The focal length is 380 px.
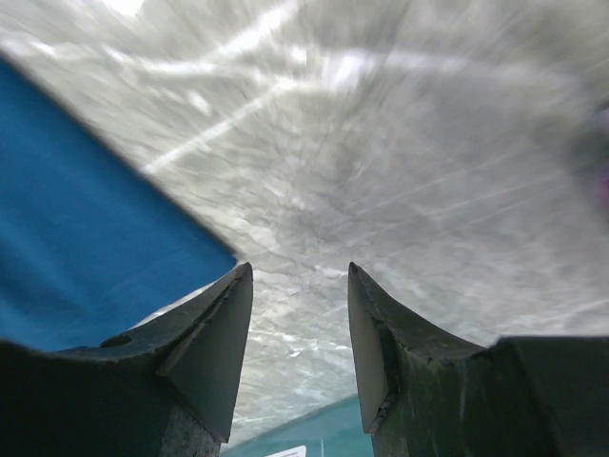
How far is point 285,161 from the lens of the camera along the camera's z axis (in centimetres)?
15.3

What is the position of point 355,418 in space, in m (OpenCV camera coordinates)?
(0.037, 0.162, 0.315)

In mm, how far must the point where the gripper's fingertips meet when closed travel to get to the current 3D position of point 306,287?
57

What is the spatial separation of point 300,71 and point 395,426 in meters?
0.11

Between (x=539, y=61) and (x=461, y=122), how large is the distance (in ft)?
0.10

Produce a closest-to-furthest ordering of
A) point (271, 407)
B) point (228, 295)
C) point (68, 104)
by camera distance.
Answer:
1. point (228, 295)
2. point (68, 104)
3. point (271, 407)

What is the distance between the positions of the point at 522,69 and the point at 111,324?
0.24 meters

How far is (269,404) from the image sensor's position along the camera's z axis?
0.30 m

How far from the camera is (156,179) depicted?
0.16m

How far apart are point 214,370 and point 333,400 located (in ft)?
0.75

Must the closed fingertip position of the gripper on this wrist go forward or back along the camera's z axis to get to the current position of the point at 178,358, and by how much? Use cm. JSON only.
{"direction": "back", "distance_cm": 8.0}

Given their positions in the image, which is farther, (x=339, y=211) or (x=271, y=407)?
(x=271, y=407)

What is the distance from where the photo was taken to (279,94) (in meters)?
0.14

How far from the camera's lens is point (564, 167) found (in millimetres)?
155

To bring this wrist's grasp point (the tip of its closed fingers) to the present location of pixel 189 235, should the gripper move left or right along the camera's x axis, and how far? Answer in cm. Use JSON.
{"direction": "left", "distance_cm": 5.3}

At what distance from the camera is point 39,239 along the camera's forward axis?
0.17 metres

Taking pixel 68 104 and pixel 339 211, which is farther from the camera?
pixel 339 211

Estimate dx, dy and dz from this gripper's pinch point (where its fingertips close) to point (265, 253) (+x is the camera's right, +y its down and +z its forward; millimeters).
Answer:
(-18, -5, 39)

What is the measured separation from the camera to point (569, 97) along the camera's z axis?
135mm

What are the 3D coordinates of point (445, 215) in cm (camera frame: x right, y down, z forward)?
(6.2, -0.5, 17.2)

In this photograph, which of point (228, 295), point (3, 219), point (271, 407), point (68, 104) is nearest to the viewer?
point (228, 295)

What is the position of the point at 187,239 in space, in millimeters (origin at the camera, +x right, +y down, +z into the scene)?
(-59, 6, 179)

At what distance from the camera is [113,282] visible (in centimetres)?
19.3

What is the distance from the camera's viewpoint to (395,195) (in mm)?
164

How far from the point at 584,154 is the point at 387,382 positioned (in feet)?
0.46

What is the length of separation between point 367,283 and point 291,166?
61 mm

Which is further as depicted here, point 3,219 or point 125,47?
point 3,219
